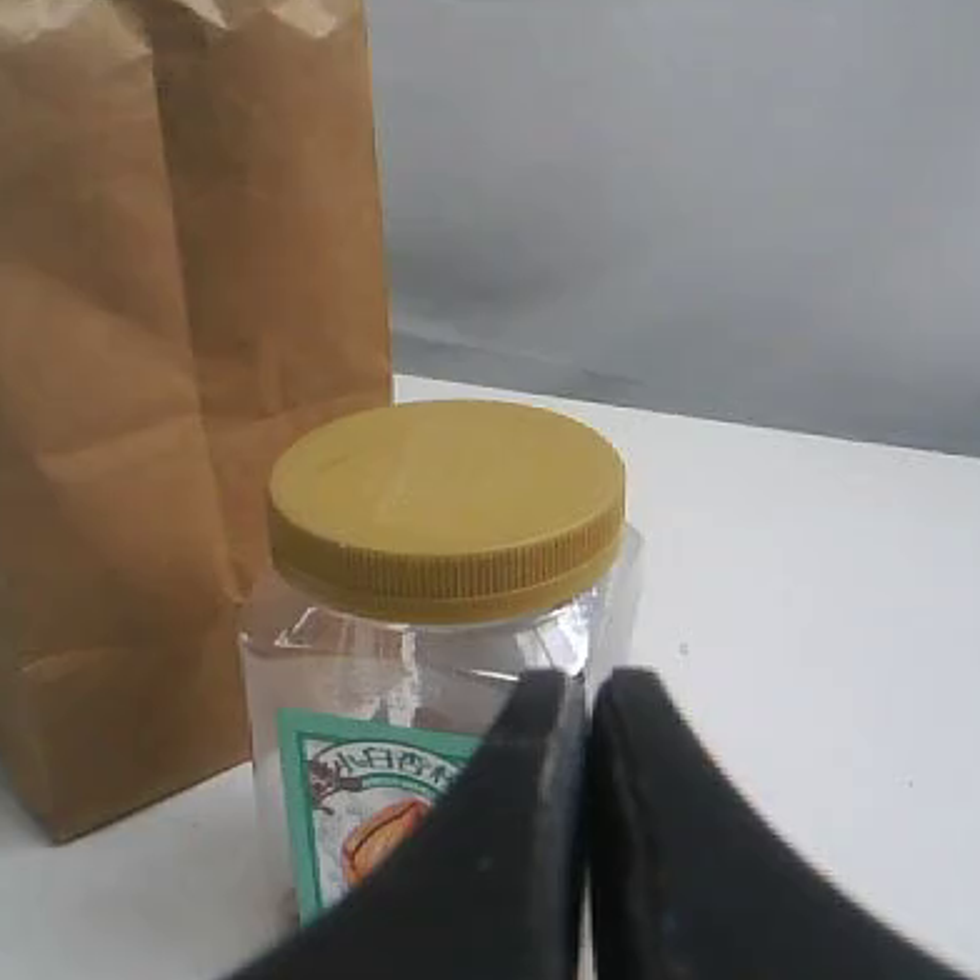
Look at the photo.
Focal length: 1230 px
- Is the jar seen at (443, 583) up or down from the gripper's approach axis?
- Down.
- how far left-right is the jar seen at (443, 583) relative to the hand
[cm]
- Left: 3 cm.
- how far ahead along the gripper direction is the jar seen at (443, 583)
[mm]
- 162 mm.
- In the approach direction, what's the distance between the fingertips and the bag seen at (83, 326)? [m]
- 0.26 m.
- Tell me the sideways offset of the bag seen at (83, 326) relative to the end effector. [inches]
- Left: 6 in.
